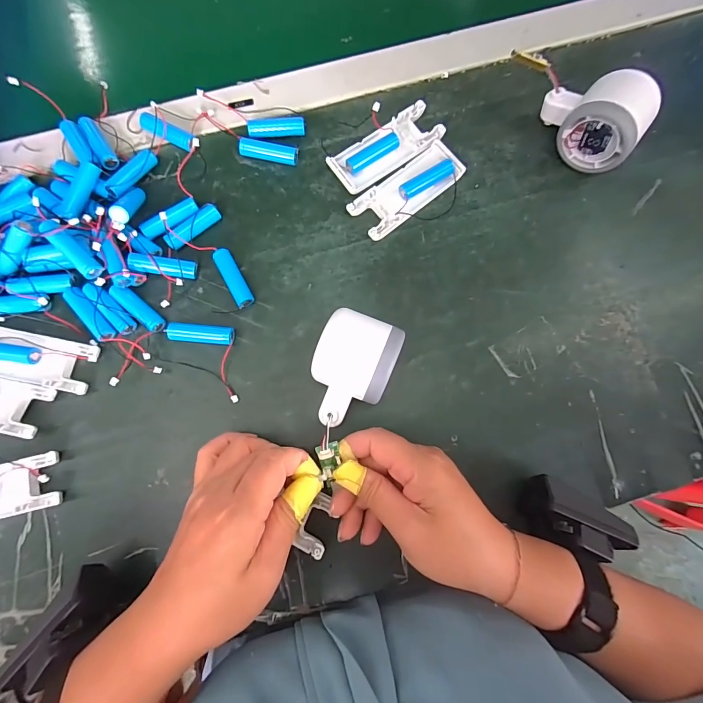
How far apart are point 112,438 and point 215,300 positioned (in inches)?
5.36

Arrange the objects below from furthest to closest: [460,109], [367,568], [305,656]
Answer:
[460,109], [367,568], [305,656]

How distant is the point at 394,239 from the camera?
1.074 feet

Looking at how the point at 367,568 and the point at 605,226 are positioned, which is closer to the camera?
the point at 367,568

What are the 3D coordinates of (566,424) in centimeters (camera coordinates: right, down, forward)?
(17.2, 5.9, 29.8)

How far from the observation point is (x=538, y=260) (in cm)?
32.2

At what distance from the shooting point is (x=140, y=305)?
12.03 inches

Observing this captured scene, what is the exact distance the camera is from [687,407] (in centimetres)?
30.4

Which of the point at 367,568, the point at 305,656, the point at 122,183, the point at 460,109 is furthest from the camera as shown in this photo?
the point at 460,109

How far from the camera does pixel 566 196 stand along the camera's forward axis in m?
0.336

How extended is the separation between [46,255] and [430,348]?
0.315 meters

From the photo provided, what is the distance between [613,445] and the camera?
0.294m

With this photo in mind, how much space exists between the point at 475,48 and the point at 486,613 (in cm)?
47.3

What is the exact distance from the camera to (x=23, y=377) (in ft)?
0.961

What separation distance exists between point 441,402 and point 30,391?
1.066 feet

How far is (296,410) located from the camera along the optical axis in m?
0.300

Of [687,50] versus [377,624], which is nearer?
[377,624]

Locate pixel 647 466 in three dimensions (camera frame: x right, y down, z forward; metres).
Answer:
(0.233, 0.091, 0.292)

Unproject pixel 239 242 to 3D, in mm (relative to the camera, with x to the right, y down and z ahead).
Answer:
(-98, -95, 325)

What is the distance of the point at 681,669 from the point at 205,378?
0.366 meters

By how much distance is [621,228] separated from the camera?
33.0cm

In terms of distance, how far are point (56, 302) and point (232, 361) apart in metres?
0.153

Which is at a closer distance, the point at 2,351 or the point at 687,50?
the point at 2,351
